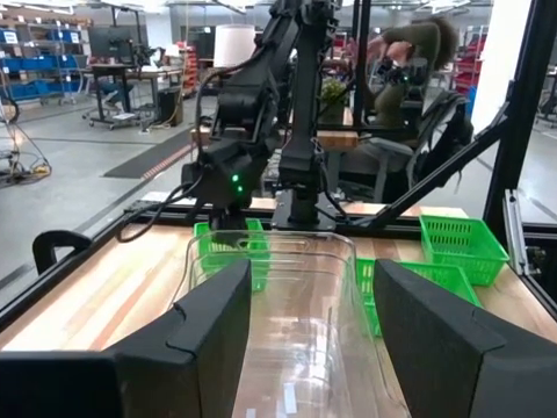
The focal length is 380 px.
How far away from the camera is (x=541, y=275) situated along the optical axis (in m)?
0.713

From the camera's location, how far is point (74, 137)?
5.074m

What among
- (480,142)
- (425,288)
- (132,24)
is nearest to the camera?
(425,288)

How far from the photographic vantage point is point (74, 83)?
558.5 centimetres

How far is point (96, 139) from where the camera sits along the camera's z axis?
4.975 metres

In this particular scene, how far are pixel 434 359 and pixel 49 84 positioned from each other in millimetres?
6400

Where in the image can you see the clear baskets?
(294,296)

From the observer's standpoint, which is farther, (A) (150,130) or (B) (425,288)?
(A) (150,130)

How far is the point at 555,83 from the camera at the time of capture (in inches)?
200.72

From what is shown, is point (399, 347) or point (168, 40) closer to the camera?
point (399, 347)

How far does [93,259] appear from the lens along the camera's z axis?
0.666 meters

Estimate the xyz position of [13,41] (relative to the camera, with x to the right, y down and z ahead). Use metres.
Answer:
(-3.281, -2.075, 4.670)

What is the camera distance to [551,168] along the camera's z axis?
382.6 cm

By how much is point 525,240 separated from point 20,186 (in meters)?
4.083

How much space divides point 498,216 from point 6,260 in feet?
8.778

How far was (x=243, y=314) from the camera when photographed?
9.1 centimetres

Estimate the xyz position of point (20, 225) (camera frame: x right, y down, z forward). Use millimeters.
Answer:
(-1900, 124, 2770)

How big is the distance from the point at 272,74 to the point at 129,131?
525.3 centimetres
